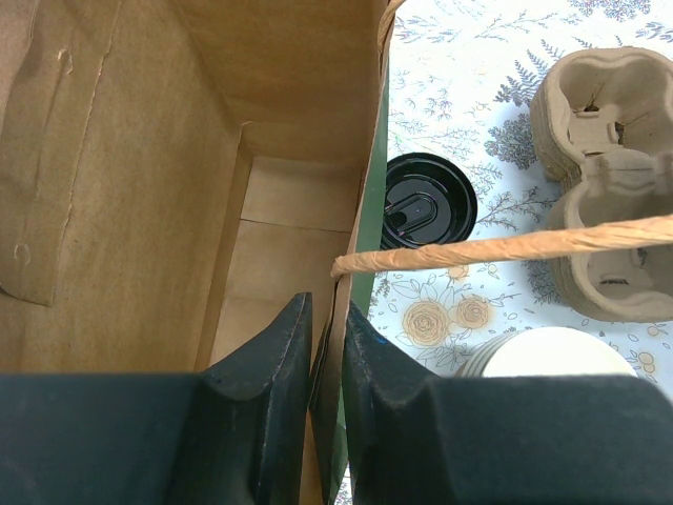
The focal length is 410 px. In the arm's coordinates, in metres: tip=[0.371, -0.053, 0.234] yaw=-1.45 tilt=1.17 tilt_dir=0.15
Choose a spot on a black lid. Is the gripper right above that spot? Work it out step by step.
Black lid: at (431, 199)
Spot straight below the gripper: (339, 350)
Gap right in the image: about 0.078 m
Gap up in the image: about 0.123 m
Image right, in the arm's axes = (cos(yaw), sin(yaw)) = (cos(-1.45), sin(-1.45)) = (0.121, -0.993)
Image up, in the arm's axes = (-sin(yaw), cos(yaw)) = (0.993, 0.121)
Move = gap right * image right + gap up * image up = 0.078 * (0.121, -0.993) + 0.123 * (0.993, 0.121) = (0.132, -0.063) m
New position = tip + move = (0.371, -0.053) + (0.132, -0.063) = (0.503, -0.116) m
Length of the move = sqrt(0.132^2 + (-0.063)^2) = 0.146 m
Lined up (within 0.02 m)? 0.146 >= 0.02, so no
